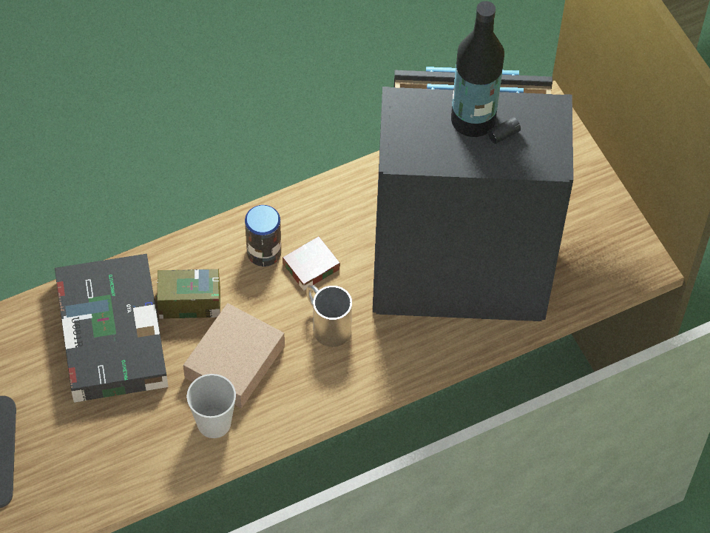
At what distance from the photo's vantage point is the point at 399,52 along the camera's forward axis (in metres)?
4.914

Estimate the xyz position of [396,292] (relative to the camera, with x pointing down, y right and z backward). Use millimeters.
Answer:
(47, 77, -3670)

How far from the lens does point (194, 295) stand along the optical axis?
367.9cm

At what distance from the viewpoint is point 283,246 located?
381.7cm

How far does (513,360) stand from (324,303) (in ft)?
2.957

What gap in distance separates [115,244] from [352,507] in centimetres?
135.4

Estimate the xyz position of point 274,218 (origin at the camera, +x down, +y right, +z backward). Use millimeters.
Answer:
(-88, -149, -3705)

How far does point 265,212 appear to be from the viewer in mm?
3711

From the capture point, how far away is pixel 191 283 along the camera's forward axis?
3692 mm

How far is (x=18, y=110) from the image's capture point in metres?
4.809

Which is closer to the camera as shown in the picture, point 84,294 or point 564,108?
point 564,108

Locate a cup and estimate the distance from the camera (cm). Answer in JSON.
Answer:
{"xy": [212, 404], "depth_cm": 362.5}

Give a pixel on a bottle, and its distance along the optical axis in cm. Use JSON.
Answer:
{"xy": [478, 76], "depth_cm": 322.3}

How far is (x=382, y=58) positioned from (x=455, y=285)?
1.381 metres

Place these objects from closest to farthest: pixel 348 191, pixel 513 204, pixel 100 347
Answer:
pixel 513 204 < pixel 100 347 < pixel 348 191

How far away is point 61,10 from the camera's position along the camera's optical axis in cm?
496.3

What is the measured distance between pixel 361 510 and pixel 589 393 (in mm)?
454

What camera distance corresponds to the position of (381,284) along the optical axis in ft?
11.972

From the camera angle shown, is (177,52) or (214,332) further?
(177,52)
